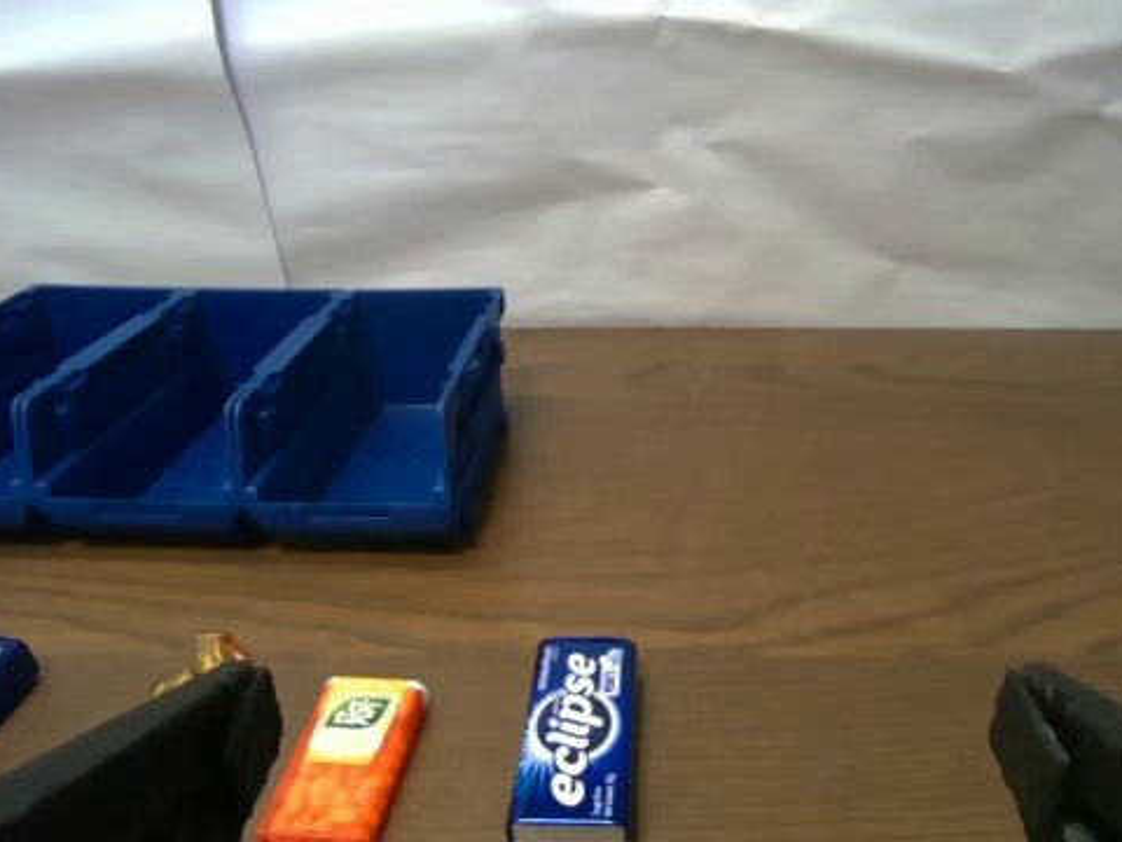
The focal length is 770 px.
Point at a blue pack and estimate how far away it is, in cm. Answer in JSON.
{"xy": [573, 775], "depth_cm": 24.7}
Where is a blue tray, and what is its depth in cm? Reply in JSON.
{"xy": [143, 410], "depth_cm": 42.1}
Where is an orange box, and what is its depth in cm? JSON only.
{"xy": [340, 780], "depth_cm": 25.6}
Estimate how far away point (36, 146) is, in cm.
54.9
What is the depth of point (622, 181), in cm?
55.6
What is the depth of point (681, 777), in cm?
27.4
